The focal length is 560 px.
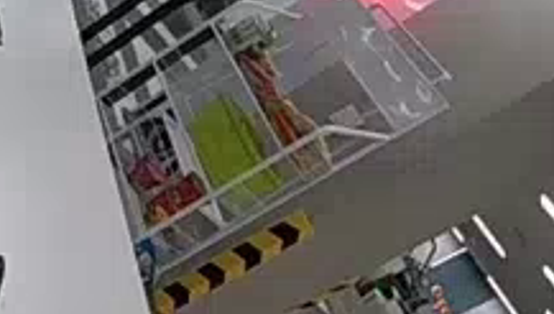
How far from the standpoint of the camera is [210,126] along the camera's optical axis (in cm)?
195.2

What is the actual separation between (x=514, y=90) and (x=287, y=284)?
135.6 cm

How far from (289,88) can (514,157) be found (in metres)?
1.074

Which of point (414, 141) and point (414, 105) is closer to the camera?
point (414, 105)

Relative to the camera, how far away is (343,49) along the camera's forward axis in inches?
85.08

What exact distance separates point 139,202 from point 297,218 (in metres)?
0.741

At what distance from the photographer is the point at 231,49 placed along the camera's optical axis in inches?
82.60

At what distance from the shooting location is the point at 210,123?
195.5 centimetres

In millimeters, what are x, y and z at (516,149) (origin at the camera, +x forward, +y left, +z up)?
(2606, -1052, 35)

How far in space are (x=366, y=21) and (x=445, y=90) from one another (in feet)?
1.662

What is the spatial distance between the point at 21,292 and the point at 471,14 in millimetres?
2521

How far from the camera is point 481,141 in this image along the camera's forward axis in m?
2.452

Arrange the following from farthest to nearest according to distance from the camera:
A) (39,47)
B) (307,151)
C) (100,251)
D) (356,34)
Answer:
(356,34) > (307,151) > (39,47) > (100,251)

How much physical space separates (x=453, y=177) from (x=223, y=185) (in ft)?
4.023

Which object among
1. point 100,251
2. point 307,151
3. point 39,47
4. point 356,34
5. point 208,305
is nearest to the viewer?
point 100,251

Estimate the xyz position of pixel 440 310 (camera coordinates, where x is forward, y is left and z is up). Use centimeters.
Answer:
(1152.1, -319.1, -304.4)

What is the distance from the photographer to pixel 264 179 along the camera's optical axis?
1.906 meters

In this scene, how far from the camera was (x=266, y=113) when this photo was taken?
1887 mm

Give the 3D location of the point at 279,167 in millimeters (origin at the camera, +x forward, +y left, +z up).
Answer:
(1941, -2, -35)

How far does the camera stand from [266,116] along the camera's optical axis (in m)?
1.876

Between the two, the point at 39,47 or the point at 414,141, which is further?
the point at 414,141

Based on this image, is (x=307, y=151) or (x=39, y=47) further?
(x=307, y=151)

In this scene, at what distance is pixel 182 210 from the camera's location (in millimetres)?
1787
